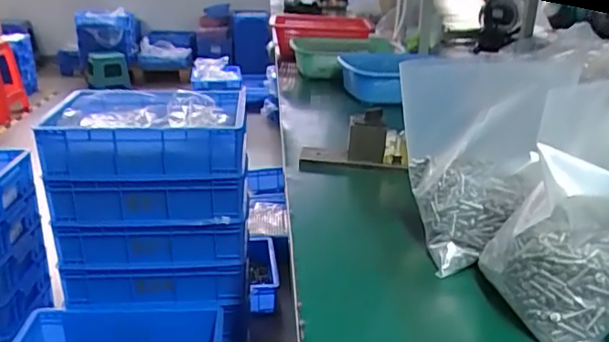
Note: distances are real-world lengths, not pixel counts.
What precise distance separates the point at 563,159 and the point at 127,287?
3.239ft

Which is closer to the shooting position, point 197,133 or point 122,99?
point 197,133

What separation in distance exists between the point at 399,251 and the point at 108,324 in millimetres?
801

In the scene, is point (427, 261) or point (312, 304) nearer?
point (427, 261)

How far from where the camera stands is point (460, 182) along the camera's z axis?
0.567 metres

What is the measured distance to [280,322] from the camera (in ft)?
5.460

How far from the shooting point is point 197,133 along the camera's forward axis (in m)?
1.052

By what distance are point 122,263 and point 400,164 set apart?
2.201ft

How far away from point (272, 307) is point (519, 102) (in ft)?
4.161

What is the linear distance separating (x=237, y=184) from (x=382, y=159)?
1.312ft

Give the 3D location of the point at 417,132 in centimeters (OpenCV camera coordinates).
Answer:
(12.7, -4.4, 61.8)

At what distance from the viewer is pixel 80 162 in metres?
1.087

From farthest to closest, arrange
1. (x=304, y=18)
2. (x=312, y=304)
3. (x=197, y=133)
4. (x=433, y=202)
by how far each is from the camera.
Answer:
(x=304, y=18) > (x=197, y=133) > (x=312, y=304) > (x=433, y=202)

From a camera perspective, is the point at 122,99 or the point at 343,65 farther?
the point at 122,99

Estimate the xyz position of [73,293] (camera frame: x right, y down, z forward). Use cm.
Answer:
(-49.5, 26.2, 117.8)

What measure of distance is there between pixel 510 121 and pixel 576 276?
159 millimetres

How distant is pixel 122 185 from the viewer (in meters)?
1.106

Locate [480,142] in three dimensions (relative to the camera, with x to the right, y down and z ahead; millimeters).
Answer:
(177, -29, 554)

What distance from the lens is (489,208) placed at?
1.820ft

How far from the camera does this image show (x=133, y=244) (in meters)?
1.154

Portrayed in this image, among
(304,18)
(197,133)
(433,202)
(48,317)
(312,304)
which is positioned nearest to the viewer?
(433,202)

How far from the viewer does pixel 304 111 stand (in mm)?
1272

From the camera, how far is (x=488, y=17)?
1.577m
